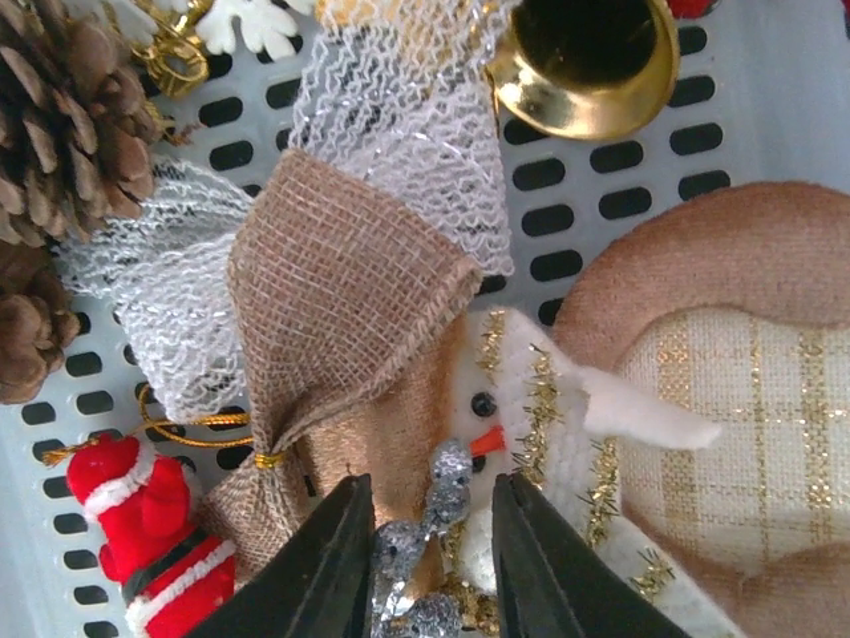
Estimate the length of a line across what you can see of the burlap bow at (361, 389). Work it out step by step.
Actual span ≈ 3.6 cm
Edge pixels: (246, 360), (439, 410)
Apparent span = √((439 − 246)² + (410 − 360)²) = 199 px
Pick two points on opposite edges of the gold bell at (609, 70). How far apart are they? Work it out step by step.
Actual span ≈ 3.1 cm
Edge pixels: (488, 70), (678, 70)
Apparent span = 678 − 488 = 190 px
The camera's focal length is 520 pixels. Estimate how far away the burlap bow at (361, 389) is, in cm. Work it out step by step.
Distance from the camera = focal length × actual span ÷ apparent span = 520 × 3.6 ÷ 199 = 9.4 cm
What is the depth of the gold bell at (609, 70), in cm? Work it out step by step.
Distance from the camera = focal length × actual span ÷ apparent span = 520 × 3.1 ÷ 190 = 8.5 cm
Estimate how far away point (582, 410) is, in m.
0.085
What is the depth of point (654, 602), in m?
0.080
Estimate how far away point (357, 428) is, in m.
0.099
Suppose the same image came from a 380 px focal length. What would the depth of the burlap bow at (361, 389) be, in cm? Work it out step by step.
Distance from the camera = focal length × actual span ÷ apparent span = 380 × 3.6 ÷ 199 = 6.9 cm
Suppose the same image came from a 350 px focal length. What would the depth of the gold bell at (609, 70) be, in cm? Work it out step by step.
Distance from the camera = focal length × actual span ÷ apparent span = 350 × 3.1 ÷ 190 = 5.7 cm
